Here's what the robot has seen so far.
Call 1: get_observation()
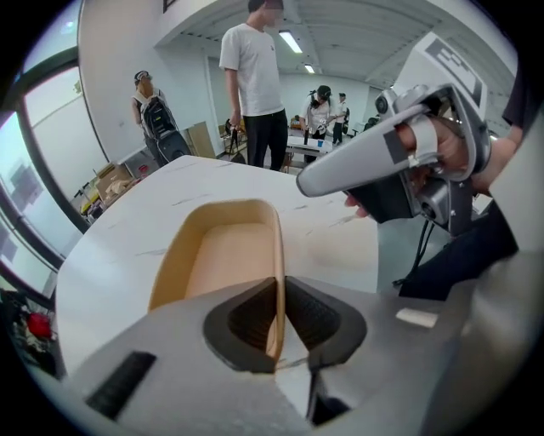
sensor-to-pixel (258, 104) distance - 80.1 cm.
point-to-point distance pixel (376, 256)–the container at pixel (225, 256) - 22.0 cm.
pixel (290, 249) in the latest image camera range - 17.6 cm.
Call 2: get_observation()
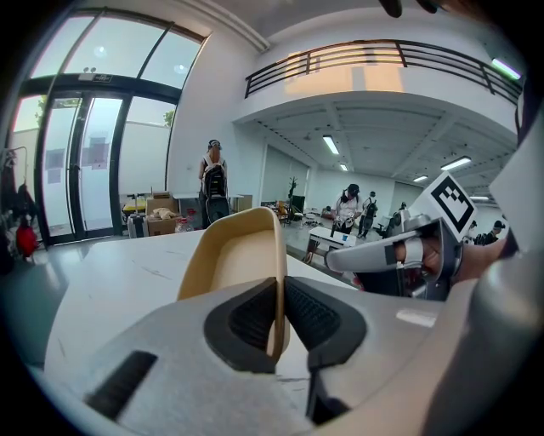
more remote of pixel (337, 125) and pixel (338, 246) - Pixel (337, 125).
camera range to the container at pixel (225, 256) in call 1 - 16.4 cm.
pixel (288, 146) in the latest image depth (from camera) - 420.4 cm.
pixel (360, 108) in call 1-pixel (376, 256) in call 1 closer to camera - Pixel (376, 256) in call 1.
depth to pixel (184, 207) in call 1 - 23.8 cm.
